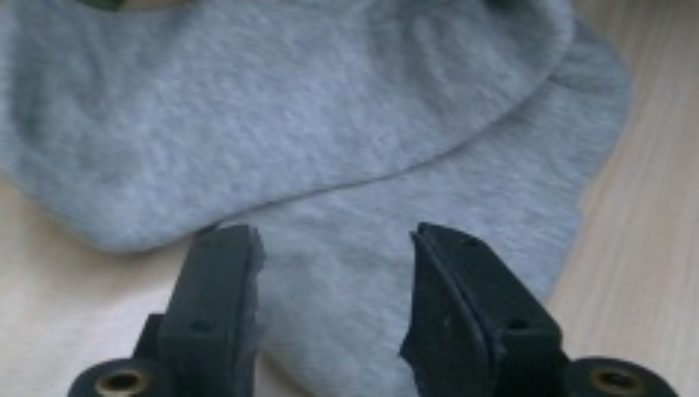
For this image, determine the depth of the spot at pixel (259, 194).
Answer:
~14.1 cm.
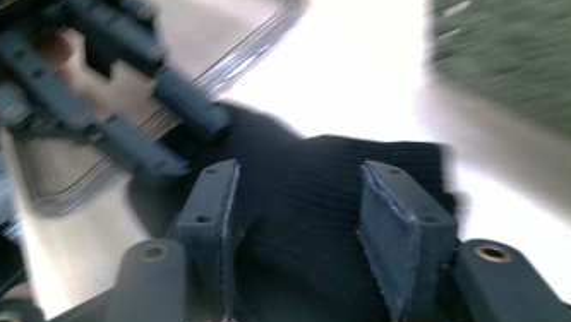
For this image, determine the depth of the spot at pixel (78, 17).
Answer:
~16.2 cm.
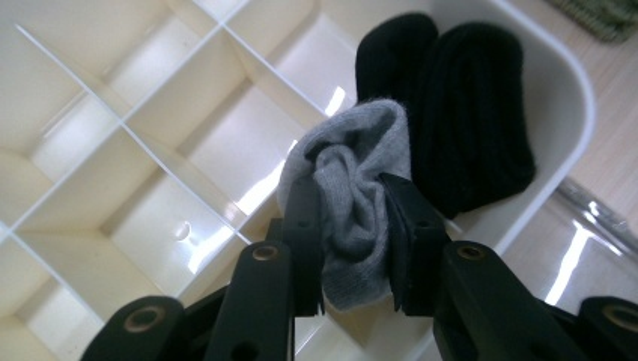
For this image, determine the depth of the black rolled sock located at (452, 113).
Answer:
~11.1 cm.
